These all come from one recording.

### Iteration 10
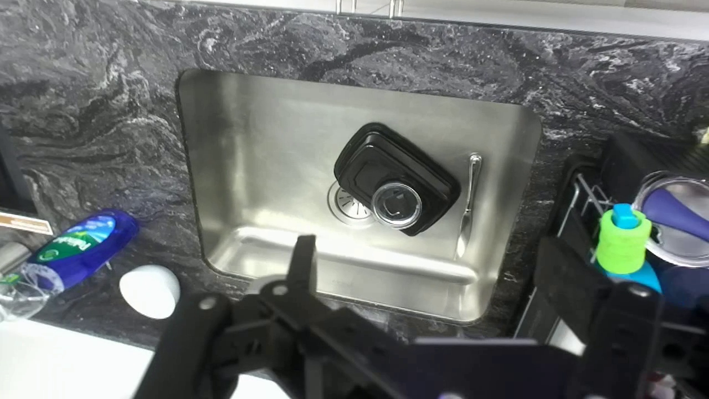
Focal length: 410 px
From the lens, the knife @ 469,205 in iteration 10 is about 29.6 inches away.
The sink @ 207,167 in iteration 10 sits 29.6 inches from the camera.

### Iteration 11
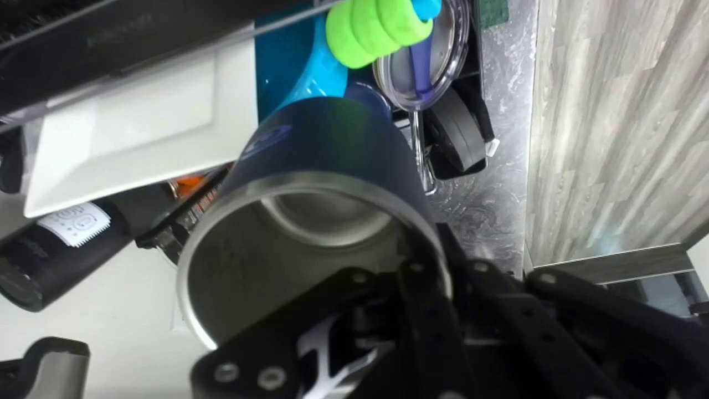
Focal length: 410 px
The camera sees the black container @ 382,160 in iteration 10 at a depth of 28.2 inches.

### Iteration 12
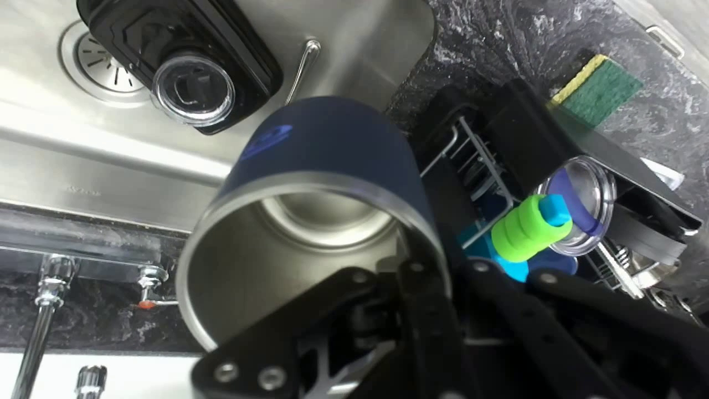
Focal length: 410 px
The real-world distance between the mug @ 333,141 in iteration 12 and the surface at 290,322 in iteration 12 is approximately 2.6 inches.
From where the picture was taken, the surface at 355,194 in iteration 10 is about 30.0 inches away.
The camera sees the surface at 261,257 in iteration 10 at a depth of 33.7 inches.
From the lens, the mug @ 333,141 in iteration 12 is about 5.6 inches away.
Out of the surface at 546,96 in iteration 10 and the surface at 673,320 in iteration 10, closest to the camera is the surface at 673,320 in iteration 10.
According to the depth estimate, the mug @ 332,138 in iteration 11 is 5.7 inches from the camera.
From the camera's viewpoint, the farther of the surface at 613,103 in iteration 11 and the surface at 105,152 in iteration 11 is the surface at 613,103 in iteration 11.
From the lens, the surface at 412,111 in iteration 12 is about 18.1 inches away.
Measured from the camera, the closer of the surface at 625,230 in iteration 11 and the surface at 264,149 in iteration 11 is the surface at 264,149 in iteration 11.
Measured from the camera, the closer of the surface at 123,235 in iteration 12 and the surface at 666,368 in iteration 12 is the surface at 666,368 in iteration 12.
